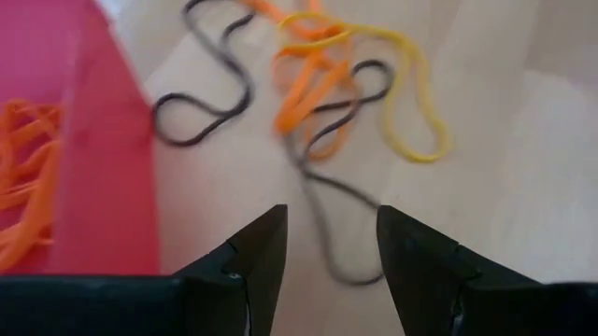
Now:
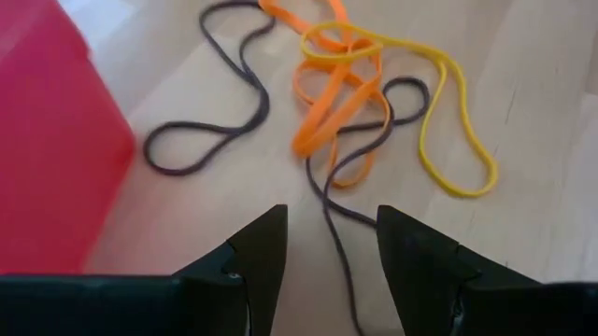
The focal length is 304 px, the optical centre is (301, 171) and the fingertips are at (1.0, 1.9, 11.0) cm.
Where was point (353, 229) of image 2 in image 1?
[328, 194]
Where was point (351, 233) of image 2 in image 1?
[327, 199]
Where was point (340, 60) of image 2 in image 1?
[314, 47]
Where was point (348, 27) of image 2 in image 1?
[321, 16]
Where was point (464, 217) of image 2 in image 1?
[421, 181]
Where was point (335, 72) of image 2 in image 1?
[310, 58]
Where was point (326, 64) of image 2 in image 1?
[302, 51]
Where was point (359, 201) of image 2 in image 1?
[332, 169]
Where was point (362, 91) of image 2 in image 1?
[332, 74]
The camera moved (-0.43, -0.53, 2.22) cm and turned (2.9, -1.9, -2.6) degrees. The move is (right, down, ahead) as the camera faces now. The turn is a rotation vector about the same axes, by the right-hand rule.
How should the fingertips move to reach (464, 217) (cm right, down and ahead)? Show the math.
Same point in image 1: (421, 181)
Lens distortion: small
With the camera's turn undone = (421, 181) rotated by (-2.9, 1.9, 2.6) degrees = (432, 202)
Parallax in x = 432 - 464 = -32 px
Pixels from centre = 432 - 301 = 131 px
Depth = (focal length * move right - pixels from centre * move ahead) / parallax = (304 * (-0.43) - 131 * 2.22) / (-32) = (-130.72 - 290.82) / (-32) = -421.54 / (-32) = 13.2 cm
Right of the camera = (x - centre x) * depth / focal length = (464 - 301) * 13.2 / 304 = 7.1 cm
Down from the camera = (y - centre y) * depth / focal length = (217 - 171) * 13.2 / 304 = 2.0 cm
From the fingertips = (right, down, depth) - fingertips = (7.1, 2.0, 13.2) - (1.0, 1.9, 11.0) = (6.1, 0.1, 2.2) cm
Between the fingers? no
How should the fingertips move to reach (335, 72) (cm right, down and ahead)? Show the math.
Same point in image 1: (310, 58)
Lens distortion: small, but the point shifts too little to triangulate reliably
Estimated depth ≈ 15.1 cm
Right of the camera = (x - centre x) * depth / focal length = (335 - 301) * 15.1 / 304 = 1.7 cm
Down from the camera = (y - centre y) * depth / focal length = (72 - 171) * 15.1 / 304 = -4.9 cm
From the fingertips = (right, down, depth) - fingertips = (1.7, -4.9, 15.1) - (1.0, 1.9, 11.0) = (0.7, -6.8, 4.1) cm
Between the fingers? no
